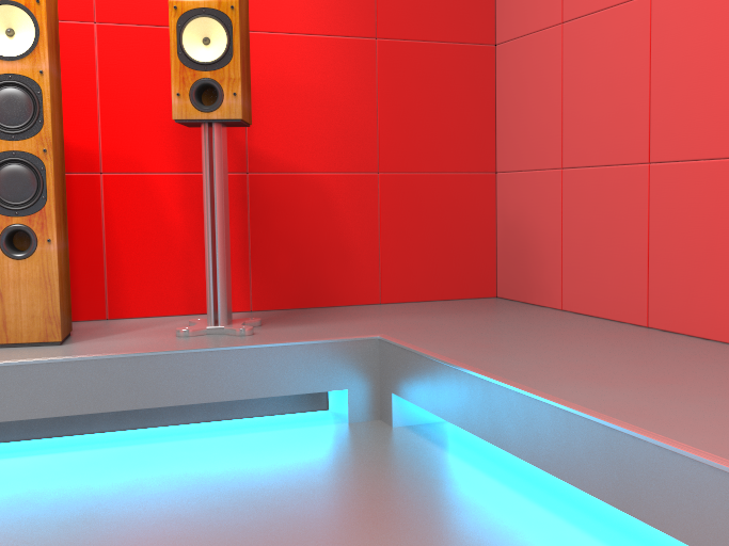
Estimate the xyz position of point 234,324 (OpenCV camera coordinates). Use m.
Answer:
(-0.40, 0.16, 2.94)

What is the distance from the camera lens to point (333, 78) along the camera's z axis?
3.50 metres

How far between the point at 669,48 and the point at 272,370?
1.47 meters

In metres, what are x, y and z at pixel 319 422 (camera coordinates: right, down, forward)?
(-0.13, 0.44, 2.79)

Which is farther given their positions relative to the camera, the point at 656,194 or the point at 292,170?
the point at 292,170

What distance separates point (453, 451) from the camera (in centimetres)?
244

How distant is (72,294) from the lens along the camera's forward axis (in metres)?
3.25

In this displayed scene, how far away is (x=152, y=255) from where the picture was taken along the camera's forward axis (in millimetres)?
3331

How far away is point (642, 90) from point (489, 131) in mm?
961

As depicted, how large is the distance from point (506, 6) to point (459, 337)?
1.52m

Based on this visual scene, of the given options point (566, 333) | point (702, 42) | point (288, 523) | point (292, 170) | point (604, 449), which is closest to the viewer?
point (604, 449)

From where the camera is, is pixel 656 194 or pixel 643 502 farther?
pixel 656 194

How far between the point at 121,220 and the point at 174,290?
0.99 feet

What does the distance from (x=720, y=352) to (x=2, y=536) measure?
1727mm

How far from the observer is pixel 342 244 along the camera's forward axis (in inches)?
140

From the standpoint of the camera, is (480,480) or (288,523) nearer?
(288,523)

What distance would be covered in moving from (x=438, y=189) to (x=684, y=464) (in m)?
2.30

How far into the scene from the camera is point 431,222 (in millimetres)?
3674

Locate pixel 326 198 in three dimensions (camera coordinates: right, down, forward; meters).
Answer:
(-0.14, -0.27, 3.53)

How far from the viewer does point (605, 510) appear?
1.95 m

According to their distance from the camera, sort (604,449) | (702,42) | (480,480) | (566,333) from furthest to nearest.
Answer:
(566,333)
(702,42)
(480,480)
(604,449)

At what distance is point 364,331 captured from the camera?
290 centimetres

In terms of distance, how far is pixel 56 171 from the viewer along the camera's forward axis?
2.73 m
